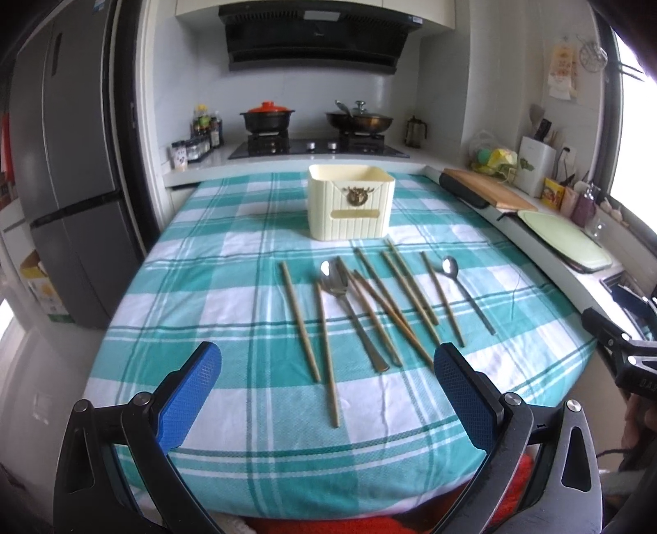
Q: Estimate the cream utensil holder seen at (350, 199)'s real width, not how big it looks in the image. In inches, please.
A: It's about 6.4 inches across.
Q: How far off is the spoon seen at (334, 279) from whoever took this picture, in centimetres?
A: The depth is 38.6 centimetres.
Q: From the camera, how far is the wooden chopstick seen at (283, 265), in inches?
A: Close to 16.8 inches.
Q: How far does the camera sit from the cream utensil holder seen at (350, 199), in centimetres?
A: Somewhere near 45.1 centimetres.
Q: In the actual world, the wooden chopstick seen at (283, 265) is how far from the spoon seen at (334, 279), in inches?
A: About 3.7 inches.
